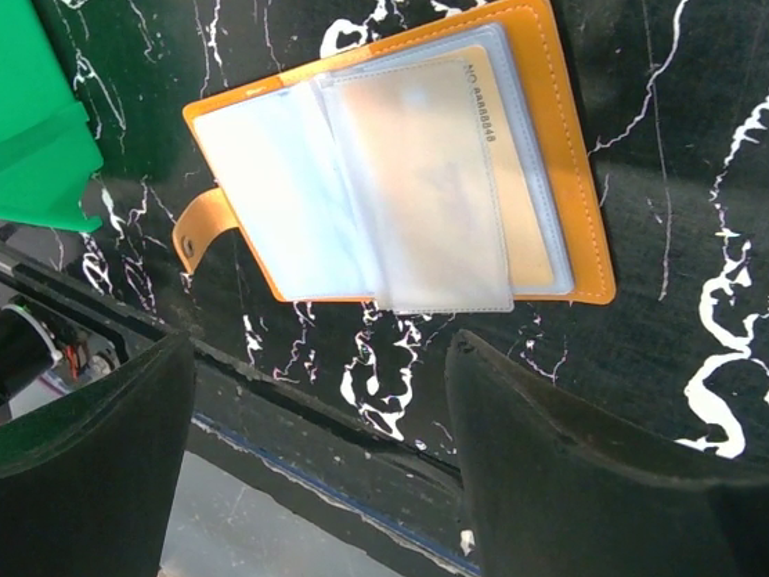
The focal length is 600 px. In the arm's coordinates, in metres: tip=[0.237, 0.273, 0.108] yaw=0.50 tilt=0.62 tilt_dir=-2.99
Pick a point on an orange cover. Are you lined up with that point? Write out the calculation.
Orange cover: at (522, 14)
Where the gripper would land if it went straight down: (453, 192)
Error right in the image ≈ 0.011 m
Error up in the image ≈ 0.060 m
Image right, in the arm's axes = (cos(yaw), sin(yaw)) = (cos(0.50), sin(0.50)) = (0.878, 0.479)
Image up, in the arm's axes = (-sin(yaw), cos(yaw)) = (-0.479, 0.878)
Move = error right × image right + error up × image up = 0.011 × (0.878, 0.479) + 0.060 × (-0.479, 0.878) = (-0.019, 0.058) m
New position = tip + move = (0.237, 0.273) + (-0.019, 0.058) = (0.218, 0.331) m
Length of the move = √((-0.019)² + 0.058²) = 0.061 m
Lined up (within 0.02 m)? 0.061 ≥ 0.02, so no
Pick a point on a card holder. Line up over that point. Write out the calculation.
Card holder: at (408, 201)
Where the gripper would land if it went straight down: (453, 192)
Error right in the image ≈ -0.016 m
Error up in the image ≈ -0.009 m
Image right, in the arm's axes = (cos(yaw), sin(yaw)) = (cos(0.50), sin(0.50)) = (0.878, 0.479)
Image up, in the arm's axes = (-sin(yaw), cos(yaw)) = (-0.479, 0.878)
Move = error right × image right + error up × image up = -0.016 × (0.878, 0.479) + (-0.009) × (-0.479, 0.878) = (-0.010, -0.016) m
New position = tip + move = (0.237, 0.273) + (-0.010, -0.016) = (0.227, 0.257) m
Length of the move = √((-0.010)² + (-0.016)²) = 0.019 m
Already lined up (within 0.02 m)? 0.019 < 0.02, so yes
